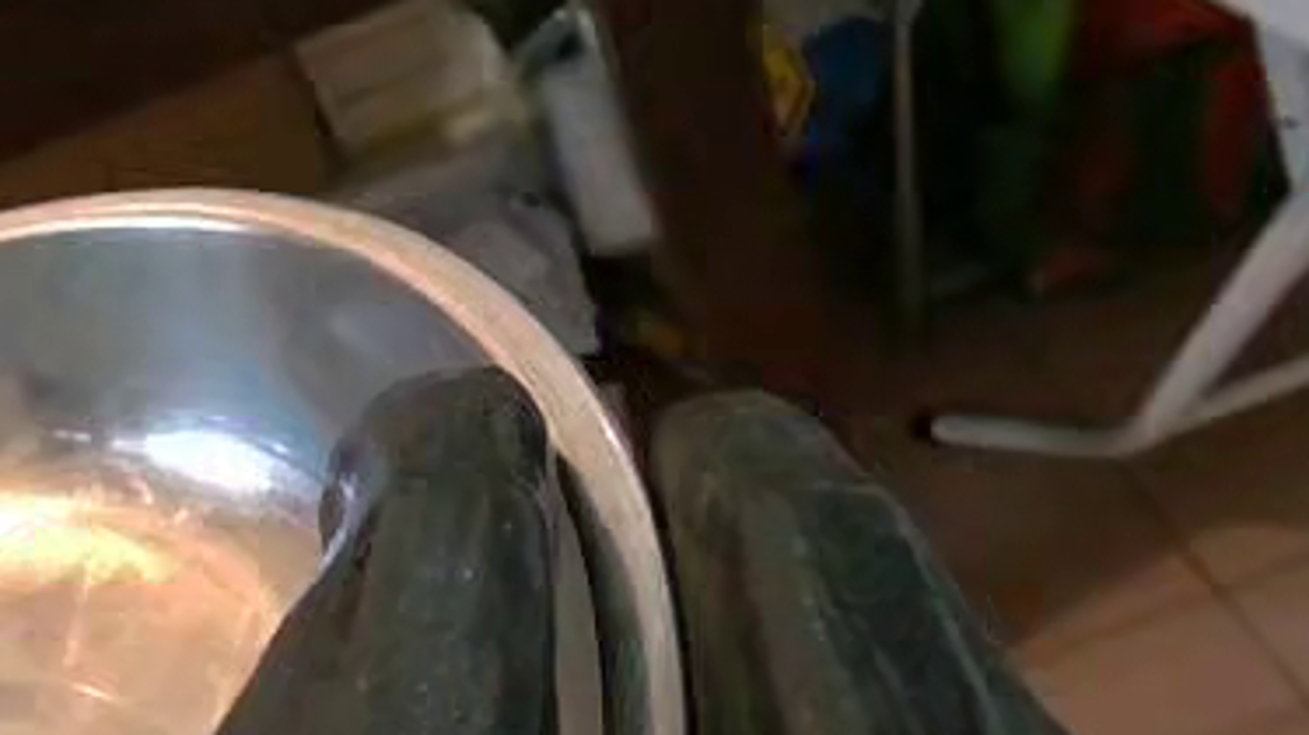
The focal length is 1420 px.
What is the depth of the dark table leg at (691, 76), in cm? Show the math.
True size: about 6.1 cm
Endpoints: (623, 94), (758, 59)
Size in the image = sqrt((758 - 623)^2 + (94 - 59)^2) = 139 px
Distance from the camera = focal length * true size / size in the image = 1420 * 6.1 / 139 = 62.3 cm
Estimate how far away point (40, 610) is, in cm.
16.7
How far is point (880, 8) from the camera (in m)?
0.887
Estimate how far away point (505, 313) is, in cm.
12.2
